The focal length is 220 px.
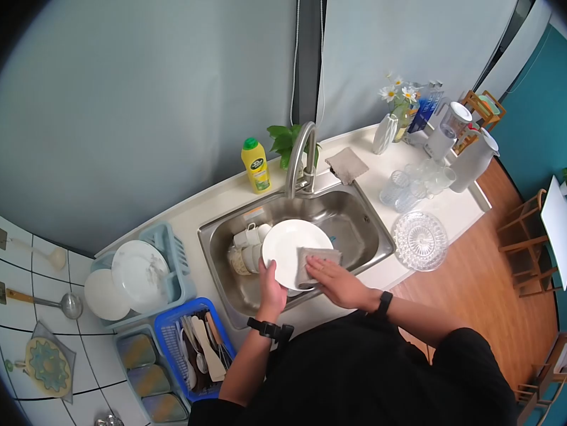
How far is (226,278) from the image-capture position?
2.764 ft

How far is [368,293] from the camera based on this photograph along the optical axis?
1.457ft

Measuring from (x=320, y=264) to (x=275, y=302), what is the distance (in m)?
0.15

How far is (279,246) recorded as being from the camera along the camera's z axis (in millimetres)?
553

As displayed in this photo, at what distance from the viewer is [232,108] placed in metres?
0.70

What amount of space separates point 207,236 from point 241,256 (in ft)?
0.49

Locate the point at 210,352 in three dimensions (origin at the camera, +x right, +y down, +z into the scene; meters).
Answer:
(-0.223, 0.405, 0.520)

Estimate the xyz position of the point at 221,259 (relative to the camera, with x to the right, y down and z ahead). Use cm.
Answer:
(-25.5, 18.5, 85.2)

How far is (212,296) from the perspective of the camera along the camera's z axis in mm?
652

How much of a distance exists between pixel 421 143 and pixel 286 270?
83.8cm

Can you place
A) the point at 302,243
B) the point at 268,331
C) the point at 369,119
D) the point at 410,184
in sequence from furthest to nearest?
the point at 369,119
the point at 410,184
the point at 302,243
the point at 268,331

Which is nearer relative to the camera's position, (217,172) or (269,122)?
(269,122)

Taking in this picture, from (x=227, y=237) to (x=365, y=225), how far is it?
554mm

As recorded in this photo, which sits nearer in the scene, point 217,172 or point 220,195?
point 220,195

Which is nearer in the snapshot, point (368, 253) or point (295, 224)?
point (295, 224)

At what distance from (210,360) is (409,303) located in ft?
1.84

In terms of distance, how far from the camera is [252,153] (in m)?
0.61

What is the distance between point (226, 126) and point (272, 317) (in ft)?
2.24

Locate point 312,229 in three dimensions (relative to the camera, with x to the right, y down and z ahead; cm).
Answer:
(7.9, 4.6, 59.3)

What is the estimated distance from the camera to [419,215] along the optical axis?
2.298 ft

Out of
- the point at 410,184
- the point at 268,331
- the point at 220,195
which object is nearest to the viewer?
the point at 268,331

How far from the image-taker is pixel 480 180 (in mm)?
2094

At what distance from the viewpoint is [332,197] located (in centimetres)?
79.9
